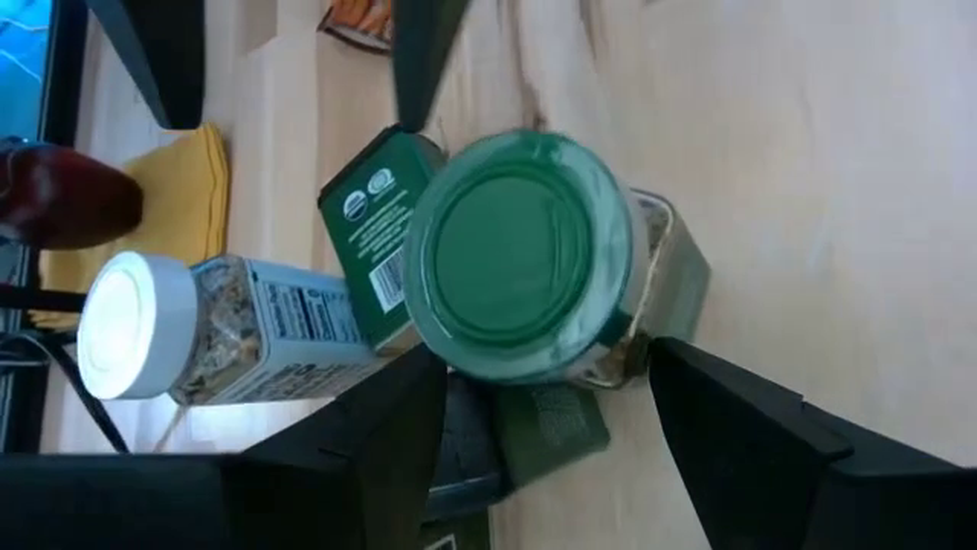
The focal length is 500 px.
After a horizontal flip of the picture, which one should I tell a viewer is the rightmost, the white-lidded jar seen at (225,330) or the green-lidded jar seen at (527,245)?
the white-lidded jar
Suppose a person claims the white-lidded jar seen at (225,330) is closer to the lens than the green-lidded jar seen at (527,245). Is that person wrong or right?
wrong
If someone said the white-lidded jar seen at (225,330) is to the right of the green-lidded jar seen at (527,245) in this photo, would they be right?
no
